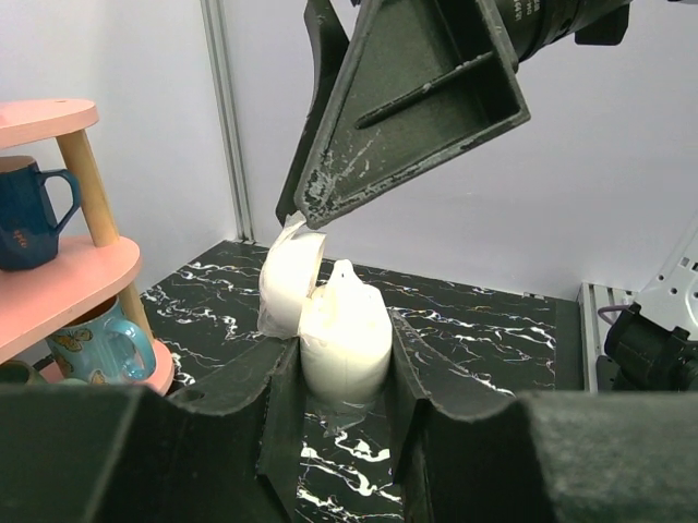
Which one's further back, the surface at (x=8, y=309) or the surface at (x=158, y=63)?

surface at (x=158, y=63)

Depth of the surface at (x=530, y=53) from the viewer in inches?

7.6

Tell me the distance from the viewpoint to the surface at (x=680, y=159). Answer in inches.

24.8

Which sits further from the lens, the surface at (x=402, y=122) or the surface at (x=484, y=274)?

surface at (x=484, y=274)

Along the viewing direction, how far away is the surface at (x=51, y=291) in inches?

17.0

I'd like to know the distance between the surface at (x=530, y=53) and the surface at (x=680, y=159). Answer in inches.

23.8

